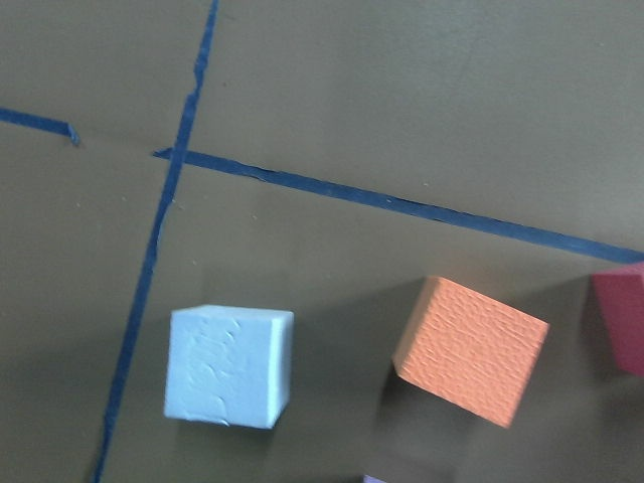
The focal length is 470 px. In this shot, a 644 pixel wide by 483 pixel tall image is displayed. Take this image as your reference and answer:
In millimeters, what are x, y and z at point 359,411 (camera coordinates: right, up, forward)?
(24, -113, 308)

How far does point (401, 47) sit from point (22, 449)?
39.2cm

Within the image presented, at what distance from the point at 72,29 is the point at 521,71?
330mm

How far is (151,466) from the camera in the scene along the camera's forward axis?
321 millimetres

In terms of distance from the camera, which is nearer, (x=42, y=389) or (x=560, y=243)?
(x=560, y=243)

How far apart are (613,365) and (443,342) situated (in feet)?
0.42

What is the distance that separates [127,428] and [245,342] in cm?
13.5

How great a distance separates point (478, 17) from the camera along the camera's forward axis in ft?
1.05

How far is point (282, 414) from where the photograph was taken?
12.35 inches

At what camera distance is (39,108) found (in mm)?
350

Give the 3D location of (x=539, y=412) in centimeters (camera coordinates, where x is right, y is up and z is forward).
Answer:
(13.8, -11.0, 29.6)

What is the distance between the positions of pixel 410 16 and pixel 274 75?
104mm

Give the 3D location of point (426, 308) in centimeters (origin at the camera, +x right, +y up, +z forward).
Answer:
(5.7, -3.8, 25.9)

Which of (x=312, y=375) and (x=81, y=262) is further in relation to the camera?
(x=81, y=262)

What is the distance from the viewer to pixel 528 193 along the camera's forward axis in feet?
1.01

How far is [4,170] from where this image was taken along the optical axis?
350 mm

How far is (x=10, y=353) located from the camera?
13.30 inches

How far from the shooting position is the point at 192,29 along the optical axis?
341 millimetres

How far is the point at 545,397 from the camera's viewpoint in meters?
0.30

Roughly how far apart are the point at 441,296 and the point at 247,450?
173mm

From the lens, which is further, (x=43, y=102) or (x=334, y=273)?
(x=43, y=102)
